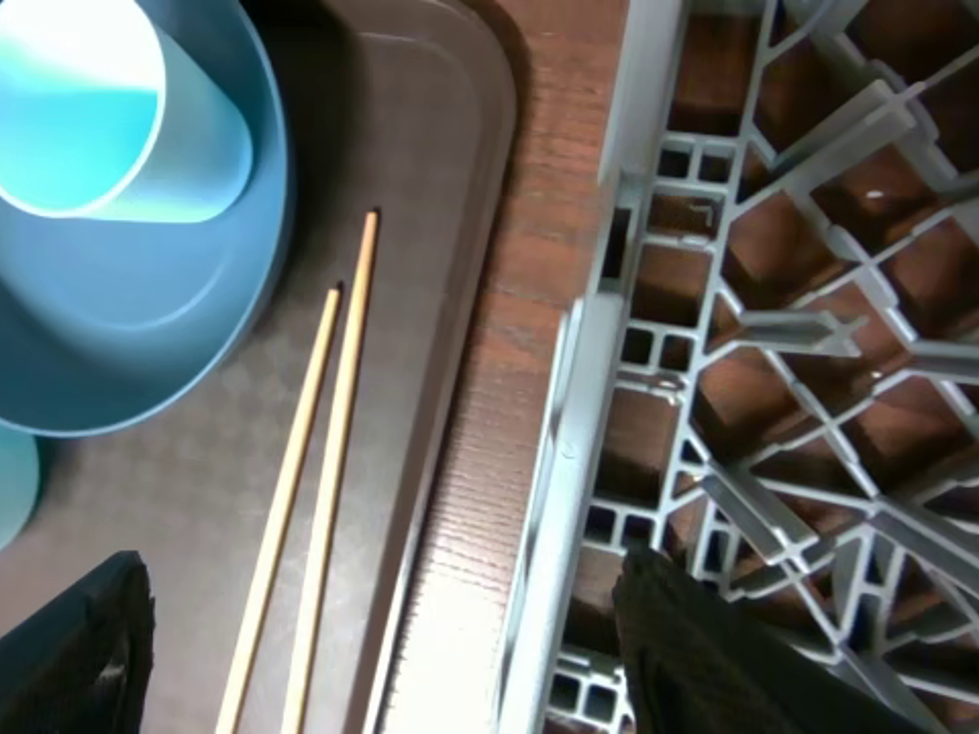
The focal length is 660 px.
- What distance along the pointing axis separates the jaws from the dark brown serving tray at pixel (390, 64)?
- Looking down the gripper's axis, the fingertips are behind the dark brown serving tray at pixel (390, 64) by 22.4 centimeters.
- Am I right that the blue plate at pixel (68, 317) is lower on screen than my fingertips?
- No.
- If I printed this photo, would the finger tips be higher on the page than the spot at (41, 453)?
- No.
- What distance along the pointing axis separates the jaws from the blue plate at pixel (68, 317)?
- Looking down the gripper's axis, the fingertips are behind the blue plate at pixel (68, 317) by 22.1 centimeters.
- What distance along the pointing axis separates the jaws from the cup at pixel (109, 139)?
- Looking down the gripper's axis, the fingertips are behind the cup at pixel (109, 139) by 20.6 centimeters.
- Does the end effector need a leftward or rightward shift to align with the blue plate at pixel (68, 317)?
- To line up with the blue plate at pixel (68, 317), the gripper must shift left.
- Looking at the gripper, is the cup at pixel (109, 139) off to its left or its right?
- Compared with the jaws, the cup at pixel (109, 139) is off to the left.
